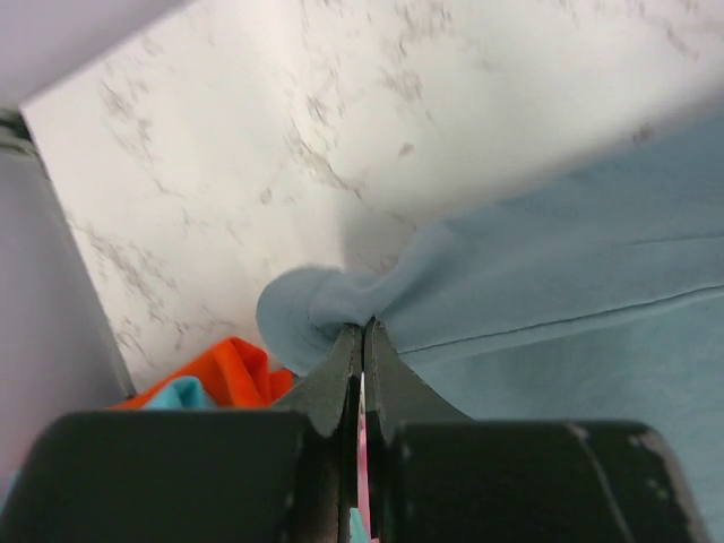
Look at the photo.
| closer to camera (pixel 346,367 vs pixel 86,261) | Pixel 346,367 |
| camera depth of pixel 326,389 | 8.8 centimetres |
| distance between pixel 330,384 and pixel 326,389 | 0.3 centimetres |
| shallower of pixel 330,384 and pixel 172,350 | Pixel 330,384 |
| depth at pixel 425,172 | 31.0 centimetres |
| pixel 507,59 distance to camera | 29.1 centimetres |
